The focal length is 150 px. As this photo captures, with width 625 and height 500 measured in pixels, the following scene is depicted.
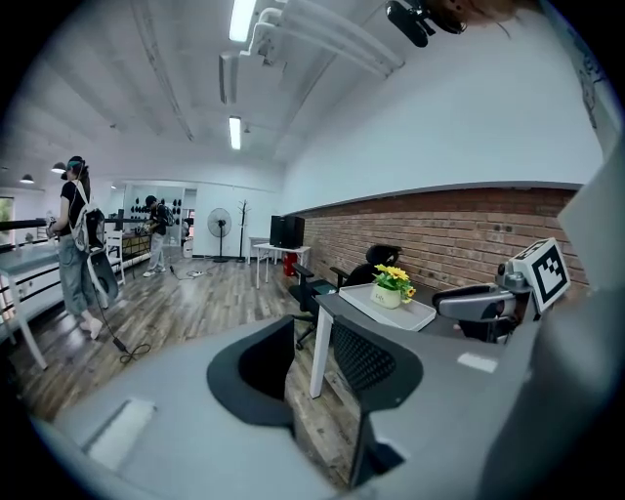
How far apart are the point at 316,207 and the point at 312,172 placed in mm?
645

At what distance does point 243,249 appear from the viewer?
12.011 feet

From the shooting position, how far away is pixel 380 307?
558 mm

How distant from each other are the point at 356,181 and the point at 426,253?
91.5 centimetres

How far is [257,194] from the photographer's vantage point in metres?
3.643

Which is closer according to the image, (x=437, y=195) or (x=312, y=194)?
(x=437, y=195)

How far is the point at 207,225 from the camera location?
3234 mm

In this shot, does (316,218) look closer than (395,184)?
No

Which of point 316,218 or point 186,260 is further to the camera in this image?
point 186,260

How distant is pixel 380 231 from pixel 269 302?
1.628 meters

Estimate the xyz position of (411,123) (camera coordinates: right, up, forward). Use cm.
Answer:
(72.6, 92.8, 78.1)

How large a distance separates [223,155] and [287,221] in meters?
3.005

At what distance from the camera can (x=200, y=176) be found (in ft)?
9.740

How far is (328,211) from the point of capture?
80.84 inches

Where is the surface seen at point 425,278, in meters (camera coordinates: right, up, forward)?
(0.781, -0.216, 0.885)

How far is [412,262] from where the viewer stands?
985 millimetres

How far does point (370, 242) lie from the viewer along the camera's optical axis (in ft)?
4.495

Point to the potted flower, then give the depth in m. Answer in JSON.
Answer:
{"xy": [394, 285], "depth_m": 0.538}
